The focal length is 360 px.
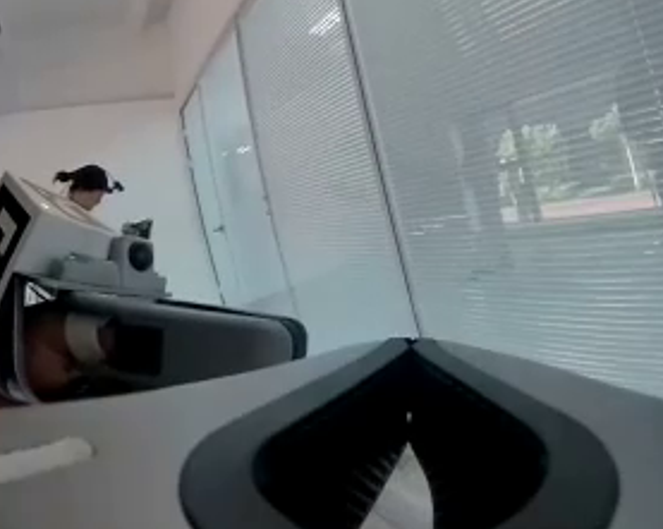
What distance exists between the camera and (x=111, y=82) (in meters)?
3.018

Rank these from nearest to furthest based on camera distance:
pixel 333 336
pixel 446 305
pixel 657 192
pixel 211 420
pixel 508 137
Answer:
pixel 211 420
pixel 657 192
pixel 508 137
pixel 446 305
pixel 333 336

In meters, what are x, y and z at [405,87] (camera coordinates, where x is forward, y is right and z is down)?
(0.993, 0.211, -0.534)

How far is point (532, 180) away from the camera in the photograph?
0.772 meters

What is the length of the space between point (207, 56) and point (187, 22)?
1.873ft

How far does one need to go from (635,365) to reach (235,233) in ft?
8.001

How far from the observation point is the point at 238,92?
1989mm

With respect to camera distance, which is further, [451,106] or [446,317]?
[446,317]

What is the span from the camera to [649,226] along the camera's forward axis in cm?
57.9

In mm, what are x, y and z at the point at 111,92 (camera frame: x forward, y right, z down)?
(3043, -2147, -1464)

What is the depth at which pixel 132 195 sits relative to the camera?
3.321m

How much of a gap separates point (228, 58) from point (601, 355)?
2334 millimetres

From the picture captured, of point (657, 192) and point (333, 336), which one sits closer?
point (657, 192)

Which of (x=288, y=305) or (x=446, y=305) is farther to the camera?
(x=288, y=305)

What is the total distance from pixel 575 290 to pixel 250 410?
3.047ft

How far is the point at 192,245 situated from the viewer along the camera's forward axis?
358.8 cm

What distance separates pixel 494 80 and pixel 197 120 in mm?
2644

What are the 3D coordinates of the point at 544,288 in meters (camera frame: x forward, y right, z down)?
(0.854, 0.544, 0.085)

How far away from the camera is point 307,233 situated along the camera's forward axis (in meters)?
1.754

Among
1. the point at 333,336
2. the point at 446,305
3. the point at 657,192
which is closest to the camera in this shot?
the point at 657,192

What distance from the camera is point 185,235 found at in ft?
11.653

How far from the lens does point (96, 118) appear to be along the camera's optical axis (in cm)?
306.7

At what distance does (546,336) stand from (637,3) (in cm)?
86.0
